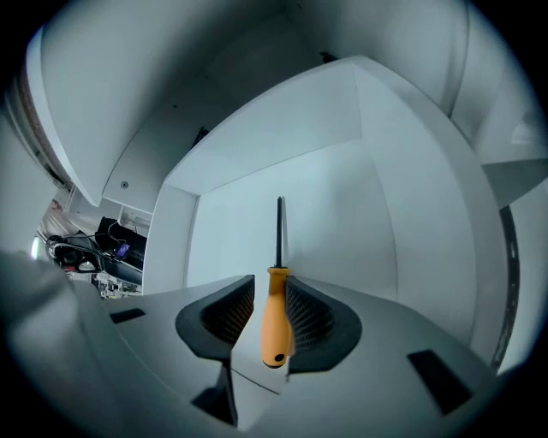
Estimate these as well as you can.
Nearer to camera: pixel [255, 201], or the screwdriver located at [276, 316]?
Going with the screwdriver located at [276, 316].
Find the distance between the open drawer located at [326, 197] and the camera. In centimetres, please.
Close to 11.9 cm.
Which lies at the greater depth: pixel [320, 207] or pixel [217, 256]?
Pixel [217, 256] is further away.
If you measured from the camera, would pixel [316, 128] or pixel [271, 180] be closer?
Looks like pixel [316, 128].
